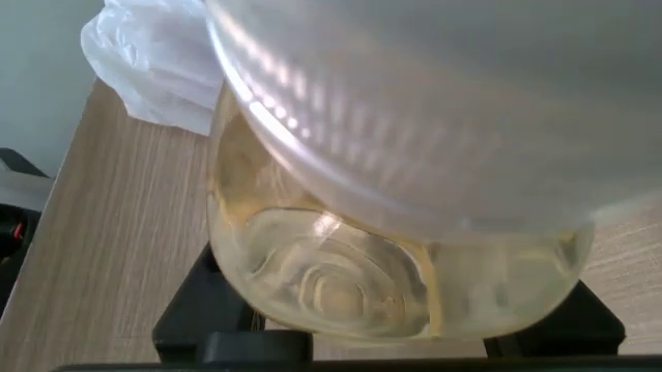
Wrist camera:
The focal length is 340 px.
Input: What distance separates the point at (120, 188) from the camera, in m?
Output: 0.238 m.
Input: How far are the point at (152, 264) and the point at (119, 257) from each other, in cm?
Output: 2.0 cm.
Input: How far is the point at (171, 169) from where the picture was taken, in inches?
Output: 10.3 in.
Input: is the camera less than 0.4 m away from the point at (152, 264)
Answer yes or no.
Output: Yes.
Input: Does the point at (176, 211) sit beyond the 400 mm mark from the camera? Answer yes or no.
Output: No.
